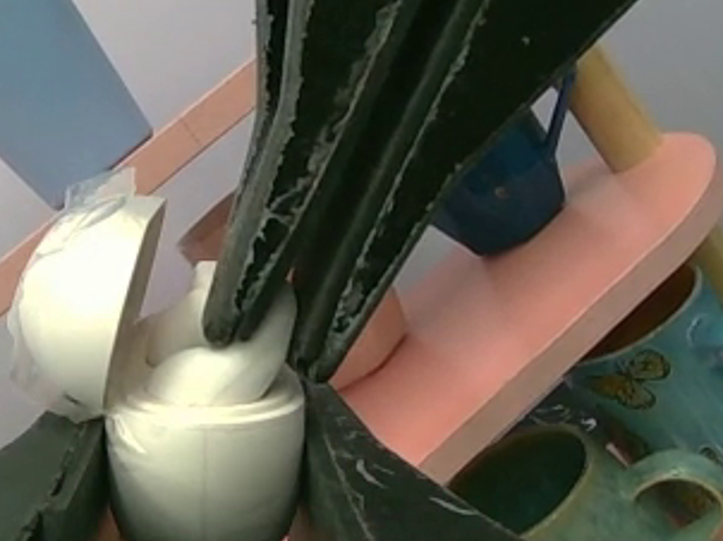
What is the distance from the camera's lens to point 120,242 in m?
0.107

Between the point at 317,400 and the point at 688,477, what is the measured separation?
36.2 centimetres

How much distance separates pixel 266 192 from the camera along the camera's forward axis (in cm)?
10.5

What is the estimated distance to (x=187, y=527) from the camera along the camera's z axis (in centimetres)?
10.6

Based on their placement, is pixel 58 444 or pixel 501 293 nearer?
pixel 58 444

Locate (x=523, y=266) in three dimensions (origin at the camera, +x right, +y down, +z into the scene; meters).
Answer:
(0.079, -0.002, 0.487)

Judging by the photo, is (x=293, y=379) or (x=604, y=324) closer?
(x=293, y=379)

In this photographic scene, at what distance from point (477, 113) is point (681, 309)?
0.380 meters

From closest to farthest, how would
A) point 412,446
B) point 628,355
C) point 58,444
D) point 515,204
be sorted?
point 58,444 → point 412,446 → point 628,355 → point 515,204

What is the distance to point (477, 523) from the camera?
0.089 meters

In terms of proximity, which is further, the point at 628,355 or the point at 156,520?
the point at 628,355

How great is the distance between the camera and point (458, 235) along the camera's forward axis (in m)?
0.518

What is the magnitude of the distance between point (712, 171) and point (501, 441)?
167mm

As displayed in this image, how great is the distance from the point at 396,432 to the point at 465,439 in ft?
0.126

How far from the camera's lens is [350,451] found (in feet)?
0.349

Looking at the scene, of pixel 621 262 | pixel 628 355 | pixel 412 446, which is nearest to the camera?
pixel 412 446

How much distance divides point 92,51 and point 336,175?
33.1cm

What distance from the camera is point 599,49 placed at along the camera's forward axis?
49.2 cm

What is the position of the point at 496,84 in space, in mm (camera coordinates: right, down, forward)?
(15, -21, 109)

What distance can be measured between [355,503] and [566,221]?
0.426 metres

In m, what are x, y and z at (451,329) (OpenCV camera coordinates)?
(0.043, 0.029, 0.474)

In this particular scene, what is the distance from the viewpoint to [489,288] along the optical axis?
48.9 centimetres

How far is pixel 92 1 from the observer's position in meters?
0.634
